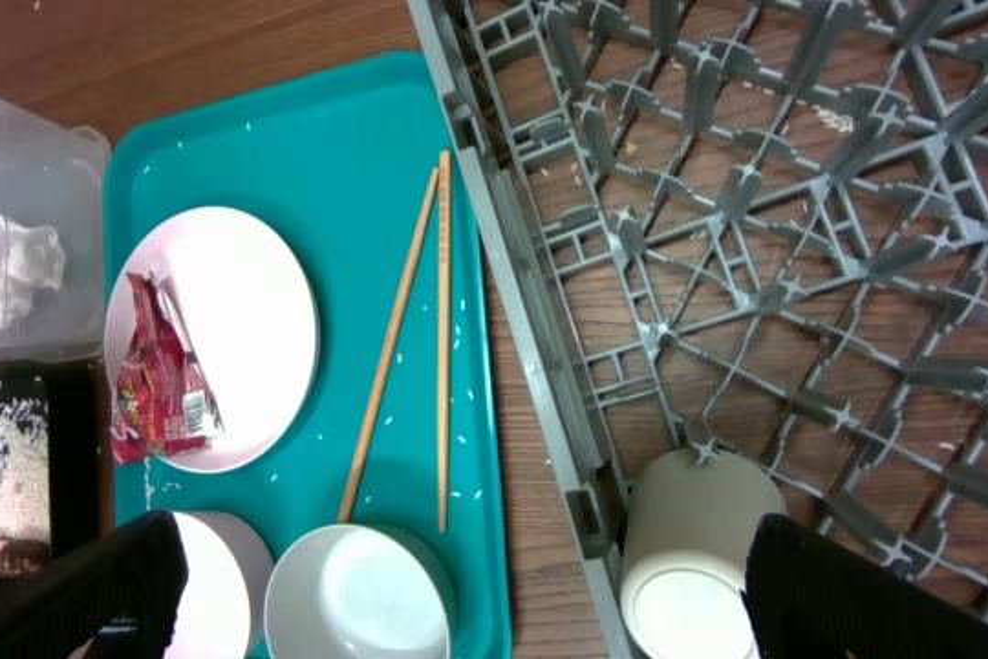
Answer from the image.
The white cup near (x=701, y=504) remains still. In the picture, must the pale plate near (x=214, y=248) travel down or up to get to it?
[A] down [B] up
[A]
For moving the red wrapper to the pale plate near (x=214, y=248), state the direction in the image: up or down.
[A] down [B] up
[B]
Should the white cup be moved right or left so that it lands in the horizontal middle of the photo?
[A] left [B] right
[A]
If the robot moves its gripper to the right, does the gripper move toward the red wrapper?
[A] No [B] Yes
[A]
